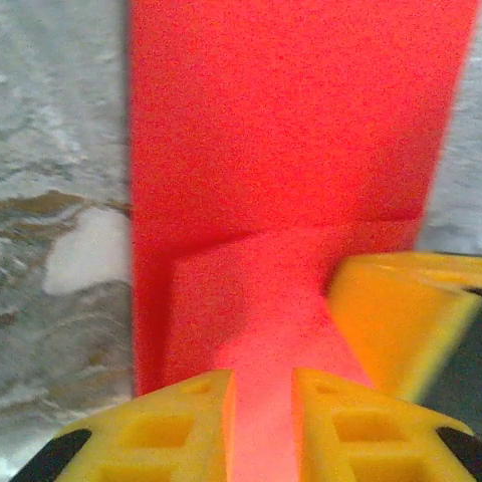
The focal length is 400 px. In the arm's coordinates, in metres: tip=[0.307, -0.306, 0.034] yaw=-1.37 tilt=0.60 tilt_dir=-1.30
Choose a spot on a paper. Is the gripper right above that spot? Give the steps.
Paper: pixel (281, 131)
Where the gripper would land: (228, 354)
Offset right in the image ≈ 0.015 m
Offset up in the image ≈ 0.056 m
Image right, in the arm's axes = (cos(yaw), sin(yaw)) = (cos(-1.37), sin(-1.37)) = (0.199, -0.980)
Image up, in the arm's axes = (-sin(yaw), cos(yaw)) = (0.980, 0.199)
Move = offset right × image right + offset up × image up = 0.015 × (0.199, -0.980) + 0.056 × (0.980, 0.199) = (0.058, -0.004) m
Goal = tip + move = (0.307, -0.306) + (0.058, -0.004) = (0.365, -0.310) m
Distance to move = √(0.058² + (-0.004)²) = 0.058 m
Lined up (within 0.02 m)? 0.058 ≥ 0.02, so no
